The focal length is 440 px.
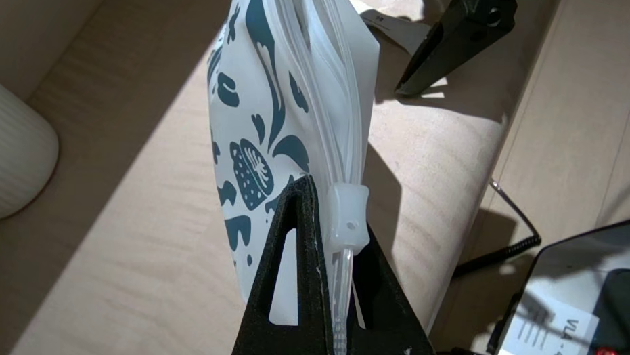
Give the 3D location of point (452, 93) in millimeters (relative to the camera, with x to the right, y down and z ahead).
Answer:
(80, -48, 272)

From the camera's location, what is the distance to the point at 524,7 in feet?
0.976

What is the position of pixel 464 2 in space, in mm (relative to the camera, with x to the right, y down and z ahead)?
(71, -84, 226)

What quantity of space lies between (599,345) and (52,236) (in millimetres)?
675

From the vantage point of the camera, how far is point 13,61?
34.9 cm

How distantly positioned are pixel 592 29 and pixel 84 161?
1217 mm

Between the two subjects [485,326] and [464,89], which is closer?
[464,89]

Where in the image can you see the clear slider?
(348,218)

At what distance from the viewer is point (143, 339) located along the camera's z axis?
0.234 m

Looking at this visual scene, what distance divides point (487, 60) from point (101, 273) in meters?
0.268

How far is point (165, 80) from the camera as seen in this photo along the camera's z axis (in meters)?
0.335

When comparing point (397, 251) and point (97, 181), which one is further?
point (97, 181)

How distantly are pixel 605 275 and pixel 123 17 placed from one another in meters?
0.687

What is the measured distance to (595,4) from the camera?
117.2cm

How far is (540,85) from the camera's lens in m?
1.106

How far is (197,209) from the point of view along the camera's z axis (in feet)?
0.888

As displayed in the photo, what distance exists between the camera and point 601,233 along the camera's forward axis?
0.670m

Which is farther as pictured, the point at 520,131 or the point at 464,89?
the point at 520,131
